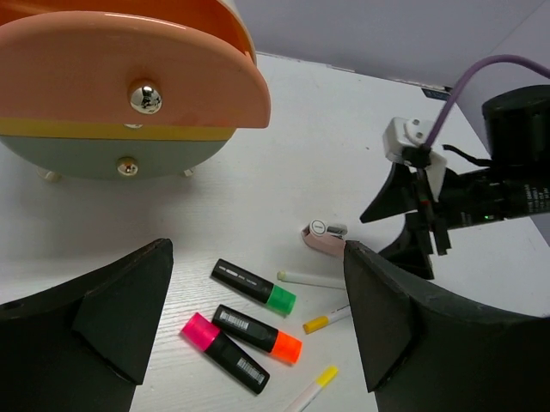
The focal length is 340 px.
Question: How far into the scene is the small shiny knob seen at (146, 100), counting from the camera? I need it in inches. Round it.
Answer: 9 inches

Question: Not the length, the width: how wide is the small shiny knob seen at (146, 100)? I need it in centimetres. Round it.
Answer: 2 centimetres

